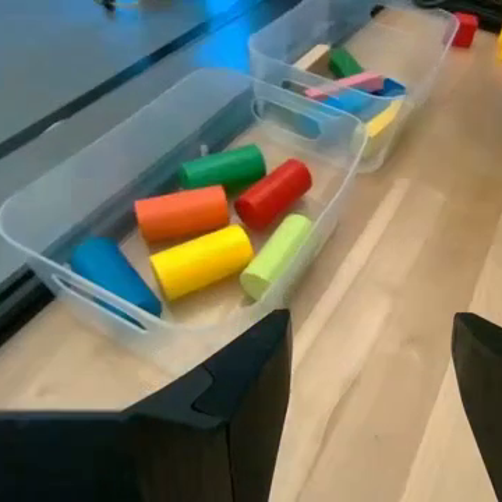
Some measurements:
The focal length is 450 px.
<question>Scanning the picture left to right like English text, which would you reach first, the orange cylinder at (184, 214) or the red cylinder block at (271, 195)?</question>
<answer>the orange cylinder</answer>
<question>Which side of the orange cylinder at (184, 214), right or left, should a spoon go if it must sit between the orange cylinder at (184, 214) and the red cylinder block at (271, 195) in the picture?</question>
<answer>right</answer>
